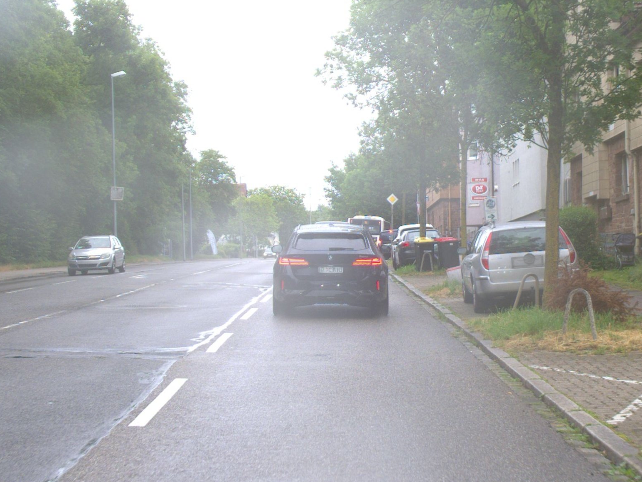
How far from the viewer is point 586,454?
31.1 ft

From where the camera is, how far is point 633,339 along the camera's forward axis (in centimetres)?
1622

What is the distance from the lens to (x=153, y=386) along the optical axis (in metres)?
12.8

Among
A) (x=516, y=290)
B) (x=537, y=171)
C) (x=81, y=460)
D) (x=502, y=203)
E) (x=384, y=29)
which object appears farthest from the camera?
(x=502, y=203)

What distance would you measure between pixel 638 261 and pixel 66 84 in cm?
3094

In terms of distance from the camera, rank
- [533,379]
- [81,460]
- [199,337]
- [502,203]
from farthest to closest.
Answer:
[502,203], [199,337], [533,379], [81,460]

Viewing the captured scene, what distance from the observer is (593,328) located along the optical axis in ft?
55.5

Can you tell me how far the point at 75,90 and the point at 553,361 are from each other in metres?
56.5

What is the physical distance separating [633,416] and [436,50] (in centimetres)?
1958

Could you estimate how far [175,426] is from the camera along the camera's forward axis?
35.0 feet

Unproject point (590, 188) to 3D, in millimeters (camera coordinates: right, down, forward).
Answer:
(8701, -1686, 45778)

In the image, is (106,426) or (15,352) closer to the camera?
(106,426)

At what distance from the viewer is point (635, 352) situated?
15.4 meters

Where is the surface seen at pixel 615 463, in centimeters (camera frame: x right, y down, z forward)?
(189, 142, 911)

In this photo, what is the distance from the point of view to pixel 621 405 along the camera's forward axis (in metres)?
11.5

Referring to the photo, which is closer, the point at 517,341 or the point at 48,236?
the point at 517,341

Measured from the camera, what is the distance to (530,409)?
11718mm

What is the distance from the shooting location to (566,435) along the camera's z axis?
10.2m

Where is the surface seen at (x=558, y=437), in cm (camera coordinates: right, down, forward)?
(169, 138, 1009)

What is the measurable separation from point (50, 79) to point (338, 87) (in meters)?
16.6

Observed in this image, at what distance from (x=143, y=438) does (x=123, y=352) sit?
265 inches

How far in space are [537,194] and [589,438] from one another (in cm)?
4698
